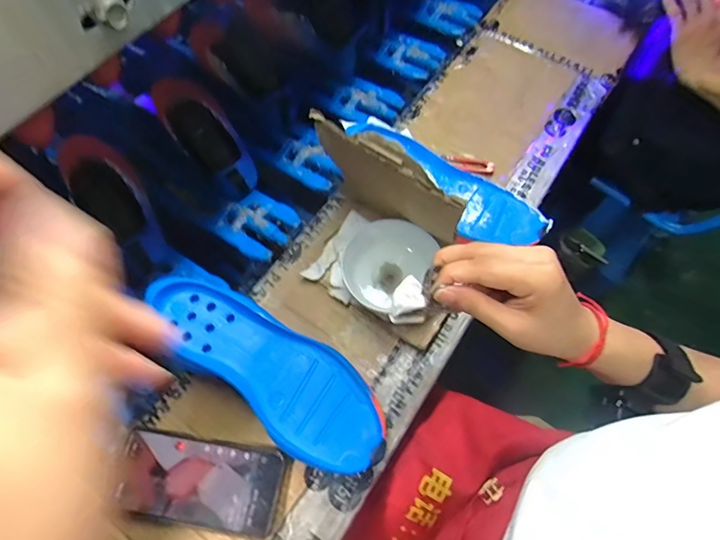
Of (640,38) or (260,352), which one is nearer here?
(260,352)

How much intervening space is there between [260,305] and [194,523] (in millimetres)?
224

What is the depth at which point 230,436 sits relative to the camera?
0.441 m

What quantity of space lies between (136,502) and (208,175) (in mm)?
388

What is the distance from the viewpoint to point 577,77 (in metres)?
0.668

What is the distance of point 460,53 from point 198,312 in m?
0.596

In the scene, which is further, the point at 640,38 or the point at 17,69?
the point at 640,38

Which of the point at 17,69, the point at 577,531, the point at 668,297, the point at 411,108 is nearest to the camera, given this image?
the point at 17,69

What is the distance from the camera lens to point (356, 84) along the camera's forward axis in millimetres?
712

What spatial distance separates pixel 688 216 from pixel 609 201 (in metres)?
0.145

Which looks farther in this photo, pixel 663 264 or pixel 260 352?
pixel 663 264

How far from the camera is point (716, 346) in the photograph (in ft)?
4.083

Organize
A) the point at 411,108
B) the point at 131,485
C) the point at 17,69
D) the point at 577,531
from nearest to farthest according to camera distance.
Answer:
the point at 17,69
the point at 577,531
the point at 131,485
the point at 411,108

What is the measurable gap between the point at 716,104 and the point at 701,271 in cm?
86.6

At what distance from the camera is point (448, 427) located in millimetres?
481

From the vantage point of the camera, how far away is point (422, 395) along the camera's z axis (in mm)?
466

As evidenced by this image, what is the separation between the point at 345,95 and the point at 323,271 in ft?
1.149

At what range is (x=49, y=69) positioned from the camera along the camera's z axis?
0.745 ft

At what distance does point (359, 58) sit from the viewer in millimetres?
734

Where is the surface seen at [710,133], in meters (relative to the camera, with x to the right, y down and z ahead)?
(0.540, -0.210, 0.649)

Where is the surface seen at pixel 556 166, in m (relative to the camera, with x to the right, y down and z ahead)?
(0.283, -0.149, 0.607)

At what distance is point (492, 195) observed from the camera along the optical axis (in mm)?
507

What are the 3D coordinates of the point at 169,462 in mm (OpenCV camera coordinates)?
(-188, 190, 414)
